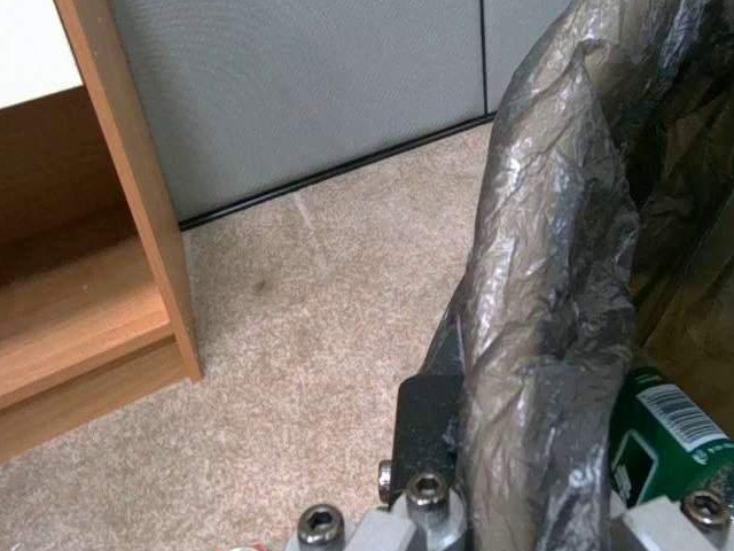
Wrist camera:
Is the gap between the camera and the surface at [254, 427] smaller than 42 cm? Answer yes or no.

No.

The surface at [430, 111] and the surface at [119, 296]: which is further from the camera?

My answer is the surface at [430, 111].

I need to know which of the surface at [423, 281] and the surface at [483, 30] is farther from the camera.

Farther: the surface at [483, 30]

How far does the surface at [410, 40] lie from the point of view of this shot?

Maybe 87.9 cm.

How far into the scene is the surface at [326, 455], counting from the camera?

The camera is 54.4 cm from the surface at [326, 455].

